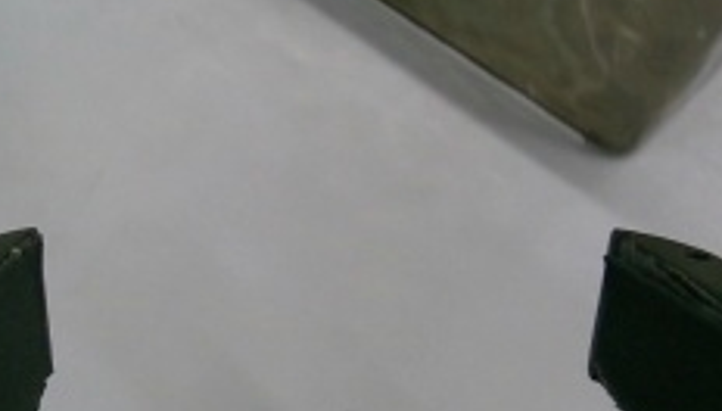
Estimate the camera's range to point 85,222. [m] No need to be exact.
0.19

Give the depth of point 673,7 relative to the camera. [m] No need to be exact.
0.19

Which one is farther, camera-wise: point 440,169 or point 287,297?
point 440,169

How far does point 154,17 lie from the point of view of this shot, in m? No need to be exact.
0.25

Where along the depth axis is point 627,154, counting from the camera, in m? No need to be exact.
0.24

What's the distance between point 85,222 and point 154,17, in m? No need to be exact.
0.09

